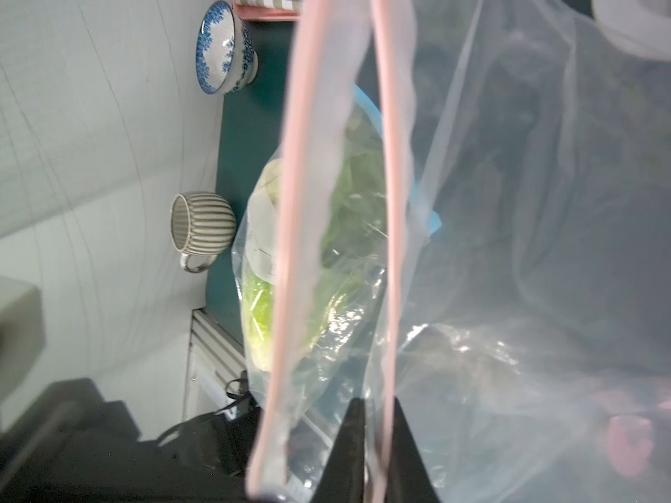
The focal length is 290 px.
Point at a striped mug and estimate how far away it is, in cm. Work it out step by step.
Pixel: (204, 226)
Edge pixels: (203, 192), (203, 270)
Size in the image = 270 − 192 = 78 px
Real size ≈ 13.4 cm
Distance = focal length × real size ÷ size in the image = 290 × 13.4 ÷ 78 = 49.8 cm
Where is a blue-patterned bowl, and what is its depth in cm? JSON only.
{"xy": [227, 58], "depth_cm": 45.9}
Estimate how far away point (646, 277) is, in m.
0.199
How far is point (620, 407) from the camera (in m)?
0.208
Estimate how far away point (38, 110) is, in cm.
39.4
